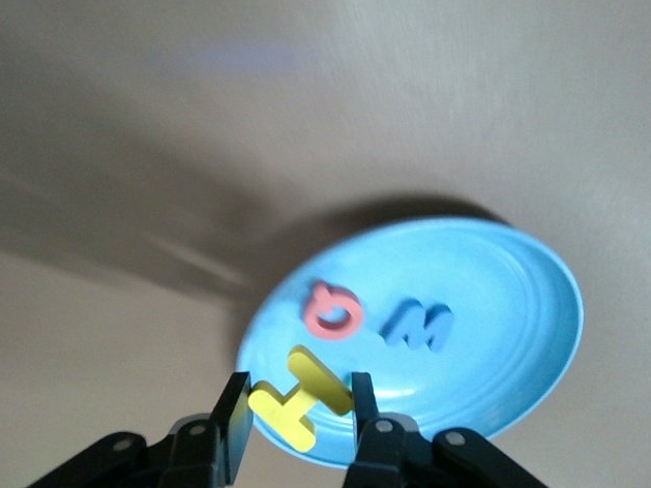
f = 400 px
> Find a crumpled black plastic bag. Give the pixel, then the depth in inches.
Not in view
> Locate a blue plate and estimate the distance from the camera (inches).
x=511, y=307, 9.4 inches
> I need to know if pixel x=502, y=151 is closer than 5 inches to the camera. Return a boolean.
False
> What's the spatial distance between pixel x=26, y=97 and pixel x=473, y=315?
9.6 inches
